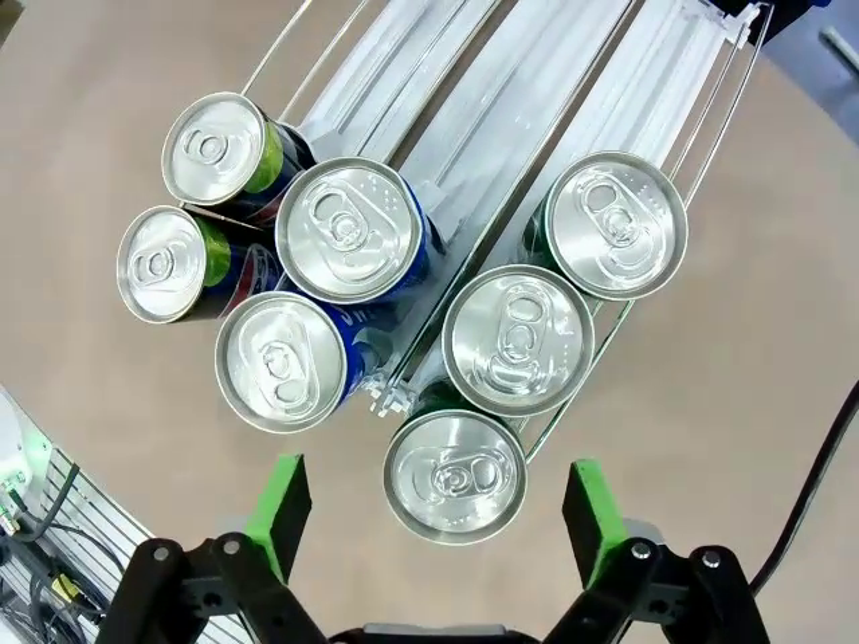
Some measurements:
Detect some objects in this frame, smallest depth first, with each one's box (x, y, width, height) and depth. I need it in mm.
green soda can: [517, 152, 172, 149]; 154 mm
blue soda can: [275, 157, 168, 148]; 161 mm
green soda can: [383, 380, 143, 165]; 164 mm
blue soda can: [215, 290, 182, 143]; 166 mm
green soda can: [117, 205, 166, 118]; 185 mm

